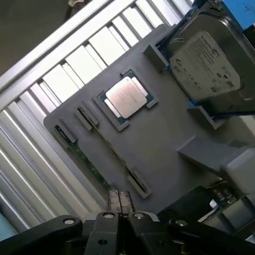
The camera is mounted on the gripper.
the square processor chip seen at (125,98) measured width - 5 cm
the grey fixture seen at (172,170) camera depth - 32 cm
